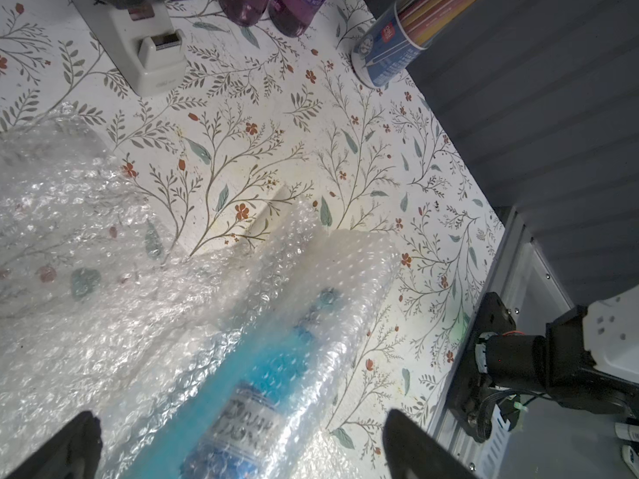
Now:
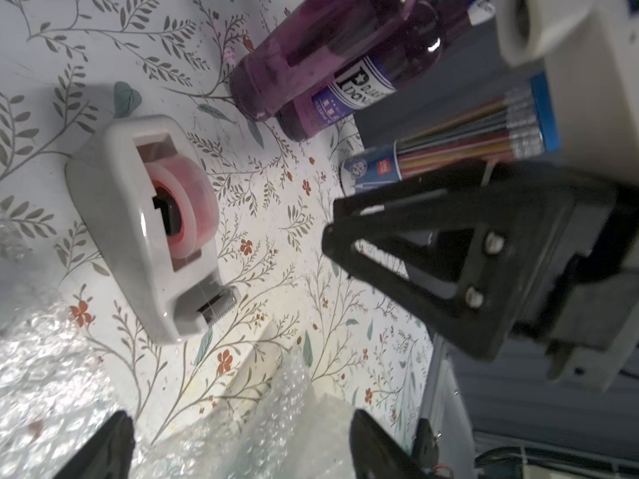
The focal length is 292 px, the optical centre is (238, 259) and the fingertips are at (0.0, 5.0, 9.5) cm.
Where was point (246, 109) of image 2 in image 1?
[234, 15]
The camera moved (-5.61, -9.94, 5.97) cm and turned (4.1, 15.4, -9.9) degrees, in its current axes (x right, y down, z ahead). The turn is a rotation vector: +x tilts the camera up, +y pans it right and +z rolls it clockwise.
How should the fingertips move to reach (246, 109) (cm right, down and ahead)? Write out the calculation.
Same point in image 1: (234, 15)
Lens distortion: small, but non-square pixels can throw off triangulation
Depth: about 26.7 cm
Right of the camera: about 0.7 cm
Down from the camera: about -12.8 cm
From the fingertips = (right, down, depth) - fingertips = (0.7, -12.8, 26.7) - (0.0, 5.0, 9.5) = (0.7, -17.8, 17.2) cm
Between the fingers? no
